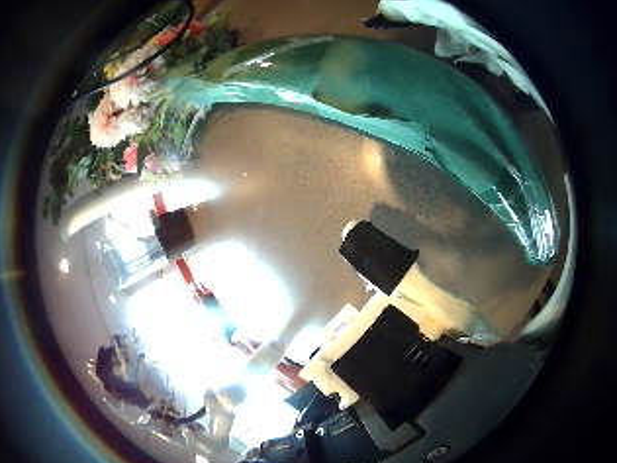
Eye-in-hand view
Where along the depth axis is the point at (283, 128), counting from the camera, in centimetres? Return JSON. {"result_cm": 9.4}
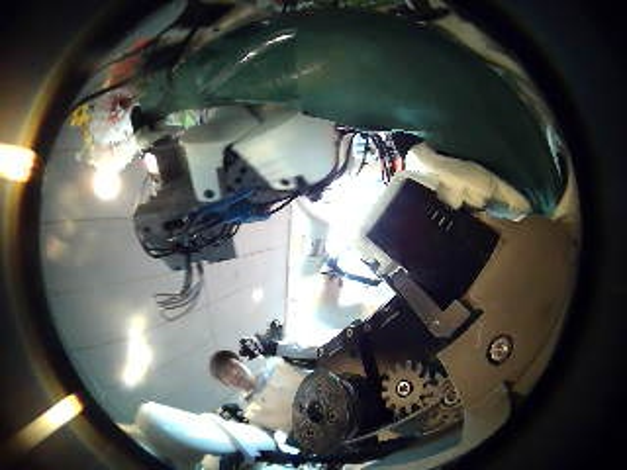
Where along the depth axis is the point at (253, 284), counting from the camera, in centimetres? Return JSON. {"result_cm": 236.3}
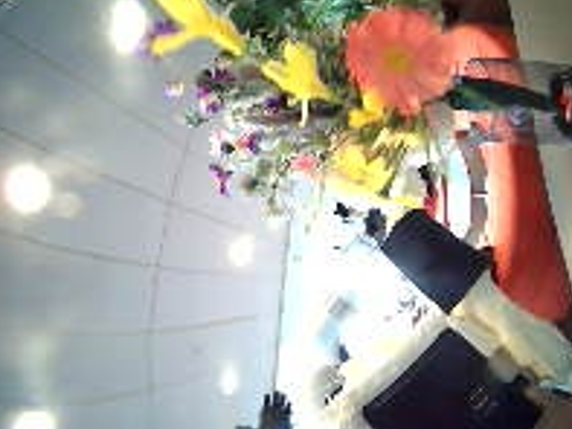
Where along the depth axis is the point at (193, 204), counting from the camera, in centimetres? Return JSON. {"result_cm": 198.3}
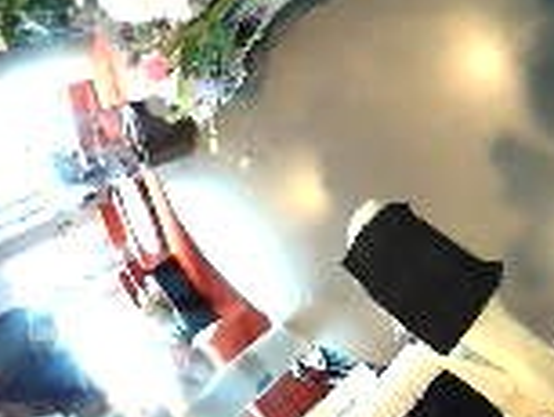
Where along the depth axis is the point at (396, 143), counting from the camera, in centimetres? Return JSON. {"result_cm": 21.0}
